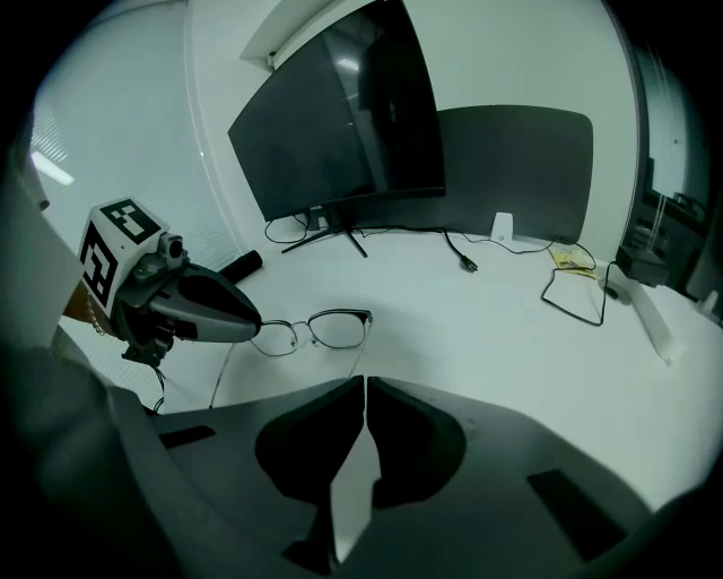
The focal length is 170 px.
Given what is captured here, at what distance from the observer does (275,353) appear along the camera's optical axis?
19.3 cm

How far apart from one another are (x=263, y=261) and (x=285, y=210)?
175 mm

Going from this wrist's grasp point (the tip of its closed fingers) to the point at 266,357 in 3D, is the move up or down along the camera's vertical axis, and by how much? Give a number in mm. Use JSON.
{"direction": "down", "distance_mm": 37}

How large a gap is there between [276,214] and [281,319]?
1.397ft

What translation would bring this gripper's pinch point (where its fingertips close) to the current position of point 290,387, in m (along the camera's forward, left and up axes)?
(0.045, 0.068, -0.049)

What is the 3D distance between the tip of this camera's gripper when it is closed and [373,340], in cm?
7.5

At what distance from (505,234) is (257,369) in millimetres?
473

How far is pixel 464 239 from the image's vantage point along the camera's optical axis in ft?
1.074

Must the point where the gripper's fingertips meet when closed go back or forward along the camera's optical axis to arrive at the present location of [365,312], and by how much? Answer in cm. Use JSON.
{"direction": "forward", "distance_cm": 11.1}

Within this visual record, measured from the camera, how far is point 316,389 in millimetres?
85

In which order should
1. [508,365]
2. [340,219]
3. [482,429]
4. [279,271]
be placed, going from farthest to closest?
[340,219] → [279,271] → [508,365] → [482,429]

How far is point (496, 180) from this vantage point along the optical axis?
23.7cm

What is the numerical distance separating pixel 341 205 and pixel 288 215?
216 mm

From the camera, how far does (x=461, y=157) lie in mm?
248

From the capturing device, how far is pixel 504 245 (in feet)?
0.896

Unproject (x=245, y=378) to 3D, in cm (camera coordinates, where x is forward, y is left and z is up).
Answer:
(16.8, 14.5, -11.1)

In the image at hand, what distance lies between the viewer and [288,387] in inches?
5.99

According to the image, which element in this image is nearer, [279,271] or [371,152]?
[371,152]

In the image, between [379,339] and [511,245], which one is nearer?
[379,339]

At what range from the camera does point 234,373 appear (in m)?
0.176

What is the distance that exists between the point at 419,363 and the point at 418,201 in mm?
351

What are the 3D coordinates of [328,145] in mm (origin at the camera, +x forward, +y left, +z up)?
(282, 74, 287)

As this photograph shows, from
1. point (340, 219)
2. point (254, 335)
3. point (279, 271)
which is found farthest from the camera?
point (340, 219)

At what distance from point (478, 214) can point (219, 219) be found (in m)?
0.916

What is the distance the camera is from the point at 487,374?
11.9 centimetres

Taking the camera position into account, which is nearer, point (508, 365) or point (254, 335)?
point (508, 365)

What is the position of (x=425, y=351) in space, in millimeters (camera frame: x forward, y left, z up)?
(156, -59, -62)
